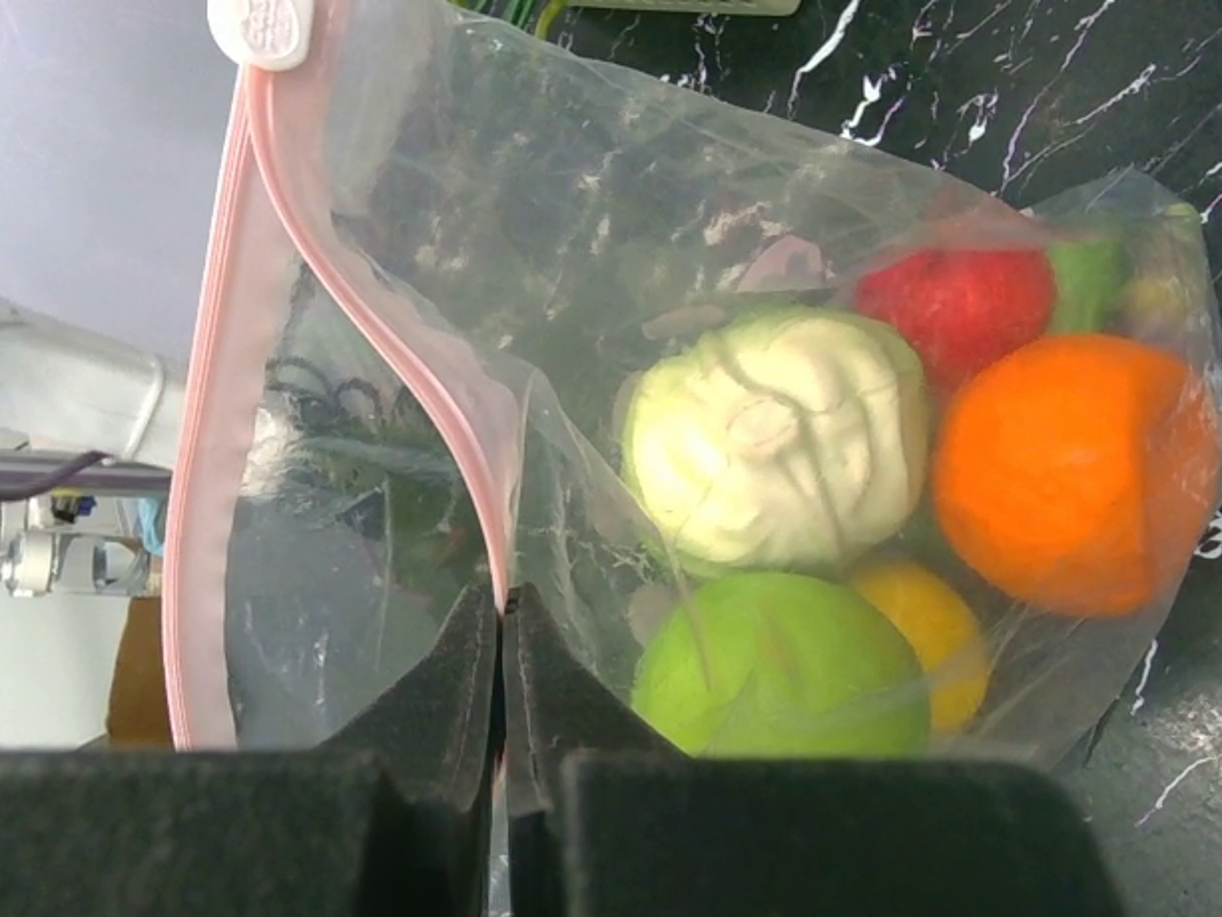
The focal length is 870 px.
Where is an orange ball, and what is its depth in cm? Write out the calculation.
Position in the image: (1081, 443)
Edge pixels: (1037, 604), (1119, 337)
Size in the image = √((1119 − 1037)² + (604 − 337)²) = 279 px
Physical size ≈ 8.3 cm
Depth = focal length × physical size ÷ size in the image = 870 × 8.3 ÷ 279 = 25.9 cm
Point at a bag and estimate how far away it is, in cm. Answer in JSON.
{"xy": [858, 399], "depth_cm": 24.5}
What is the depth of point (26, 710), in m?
2.316
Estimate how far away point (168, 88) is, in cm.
65.6
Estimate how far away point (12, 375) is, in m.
0.407
